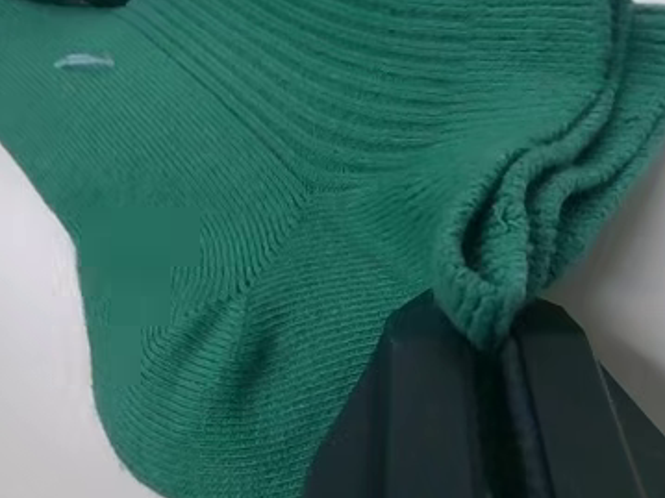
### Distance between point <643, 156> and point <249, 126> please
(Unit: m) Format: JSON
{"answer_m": 0.072}

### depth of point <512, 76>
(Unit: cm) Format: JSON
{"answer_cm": 9.9}

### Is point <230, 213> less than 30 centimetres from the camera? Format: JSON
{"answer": true}

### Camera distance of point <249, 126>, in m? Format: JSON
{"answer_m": 0.135}

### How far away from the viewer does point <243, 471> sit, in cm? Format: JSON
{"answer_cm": 10.3}

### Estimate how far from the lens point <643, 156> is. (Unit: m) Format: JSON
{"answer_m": 0.090}

